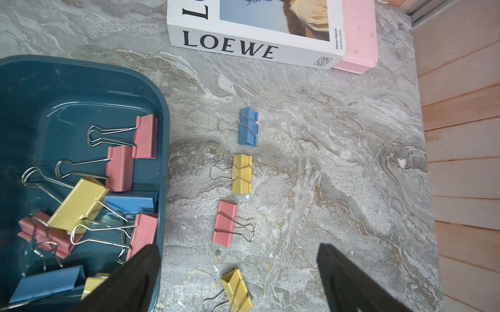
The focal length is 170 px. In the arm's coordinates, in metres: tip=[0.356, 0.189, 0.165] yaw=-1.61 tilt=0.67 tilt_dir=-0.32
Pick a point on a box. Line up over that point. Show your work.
Box: at (290, 31)
Going straight down, the gripper lands at: (217, 213)
Offset right in the image ≈ 0.099 m
Offset up in the image ≈ 0.249 m
Image right, in the arm's axes = (cos(yaw), sin(yaw)) = (cos(-1.61), sin(-1.61)) = (-0.039, -0.999)
Image up, in the arm's axes = (-sin(yaw), cos(yaw)) = (0.999, -0.039)
Move = offset right · image right + offset up · image up = 0.099 · (-0.039, -0.999) + 0.249 · (0.999, -0.039) = (0.245, -0.109) m
Goal = tip + move = (0.356, 0.189) + (0.245, -0.109) = (0.601, 0.080) m
Length of the move = √(0.245² + (-0.109)²) = 0.268 m
Lined up before the move (within 0.02 m)? 0.268 ≥ 0.02, so no
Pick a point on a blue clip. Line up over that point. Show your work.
Blue clip: at (45, 284)
Going straight down, the gripper lands at: (217, 213)
Offset right in the image ≈ -0.171 m
Offset up in the image ≈ -0.059 m
Image right, in the arm's axes = (cos(yaw), sin(yaw)) = (cos(-1.61), sin(-1.61)) = (-0.039, -0.999)
Image up, in the arm's axes = (-sin(yaw), cos(yaw)) = (0.999, -0.039)
Move = offset right · image right + offset up · image up = -0.171 · (-0.039, -0.999) + (-0.059) · (0.999, -0.039) = (-0.052, 0.173) m
Goal = tip + move = (0.356, 0.189) + (-0.052, 0.173) = (0.304, 0.362) m
Length of the move = √((-0.052)² + 0.173²) = 0.181 m
Lined up before the move (within 0.02 m)? 0.181 ≥ 0.02, so no
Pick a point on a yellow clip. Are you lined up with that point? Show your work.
Yellow clip: at (80, 206)
Going straight down, the gripper lands at: (217, 213)
Offset right in the image ≈ -0.145 m
Offset up in the image ≈ 0.013 m
Image right, in the arm's axes = (cos(yaw), sin(yaw)) = (cos(-1.61), sin(-1.61)) = (-0.039, -0.999)
Image up, in the arm's axes = (-sin(yaw), cos(yaw)) = (0.999, -0.039)
Move = offset right · image right + offset up · image up = -0.145 · (-0.039, -0.999) + 0.013 · (0.999, -0.039) = (0.019, 0.144) m
Goal = tip + move = (0.356, 0.189) + (0.019, 0.144) = (0.375, 0.333) m
Length of the move = √(0.019² + 0.144²) = 0.145 m
Lined up (within 0.02 m)? 0.145 ≥ 0.02, so no
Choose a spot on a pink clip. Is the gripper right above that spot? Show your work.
Pink clip: at (146, 122)
Going straight down, the gripper lands at: (217, 213)
Offset right in the image ≈ -0.093 m
Offset up in the image ≈ 0.106 m
Image right, in the arm's axes = (cos(yaw), sin(yaw)) = (cos(-1.61), sin(-1.61)) = (-0.039, -0.999)
Image up, in the arm's axes = (-sin(yaw), cos(yaw)) = (0.999, -0.039)
Move = offset right · image right + offset up · image up = -0.093 · (-0.039, -0.999) + 0.106 · (0.999, -0.039) = (0.110, 0.089) m
Goal = tip + move = (0.356, 0.189) + (0.110, 0.089) = (0.466, 0.278) m
Length of the move = √(0.110² + 0.089²) = 0.141 m
Lined up (within 0.02 m)? 0.141 ≥ 0.02, so no
